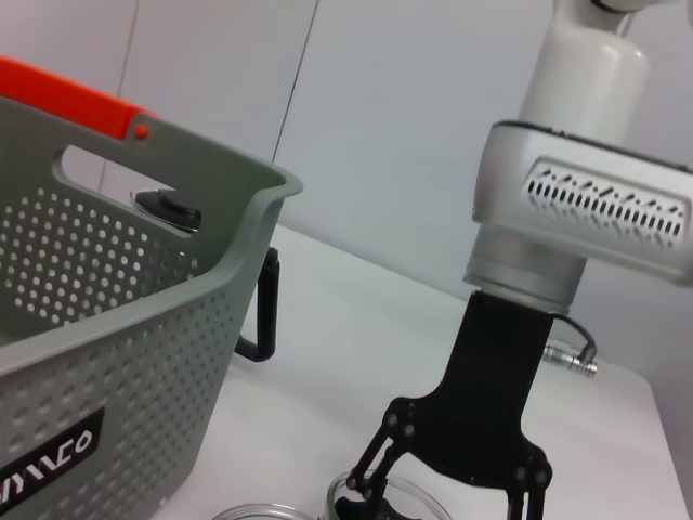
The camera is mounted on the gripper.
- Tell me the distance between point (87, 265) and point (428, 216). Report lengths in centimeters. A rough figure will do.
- about 53 centimeters
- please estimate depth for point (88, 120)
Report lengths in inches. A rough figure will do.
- about 16 inches
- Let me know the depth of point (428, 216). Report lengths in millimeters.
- about 878 millimeters
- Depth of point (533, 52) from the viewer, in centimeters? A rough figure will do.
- about 79 centimeters
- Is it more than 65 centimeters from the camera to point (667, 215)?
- no
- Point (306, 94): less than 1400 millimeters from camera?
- yes
